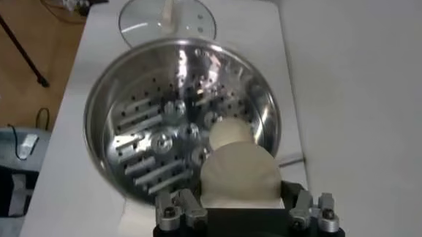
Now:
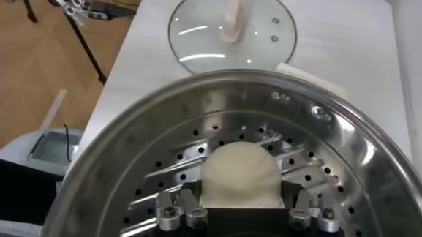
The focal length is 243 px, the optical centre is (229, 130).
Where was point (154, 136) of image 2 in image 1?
[130, 82]
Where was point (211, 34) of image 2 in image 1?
[152, 28]
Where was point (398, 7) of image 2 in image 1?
[281, 6]
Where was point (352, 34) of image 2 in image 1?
[254, 26]
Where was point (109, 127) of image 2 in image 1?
[109, 69]
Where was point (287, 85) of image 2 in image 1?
[203, 46]
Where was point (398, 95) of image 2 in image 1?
[285, 64]
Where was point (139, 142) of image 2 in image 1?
[123, 83]
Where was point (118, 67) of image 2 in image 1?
[81, 54]
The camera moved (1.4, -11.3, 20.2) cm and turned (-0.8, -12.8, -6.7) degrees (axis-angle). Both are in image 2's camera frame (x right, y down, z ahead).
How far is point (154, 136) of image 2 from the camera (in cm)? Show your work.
In image 1: (130, 82)
Lens distortion: small
With the camera's turn undone = (130, 82) rotated by (0.8, 12.8, 6.7) degrees = (195, 74)
Parallax in y = 74 - 136 = -62 px
Pixels from centre = 74 - 130 = -56 px
Depth = (focal length · move down - pixels from centre · move ahead) / parallax = (243 · (-11.3) - (-56) · 20.2) / (-62) = (-2745.9 - (-1131.2)) / (-62) = -1614.7 / (-62) = 26.0 cm
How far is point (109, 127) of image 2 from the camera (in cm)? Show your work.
In image 1: (109, 69)
Lens distortion: small
With the camera's turn undone = (109, 69) rotated by (0.8, 12.8, 6.7) degrees = (178, 61)
Parallax in x = 178 - 109 = 69 px
Pixels from centre = 178 - 229 = -51 px
Depth = (focal length · move right - pixels from centre · move ahead) / parallax = (243 · 1.4 - (-51) · 20.2) / 69 = (340.2 - (-1030.2)) / 69 = 1370.4 / 69 = 19.9 cm
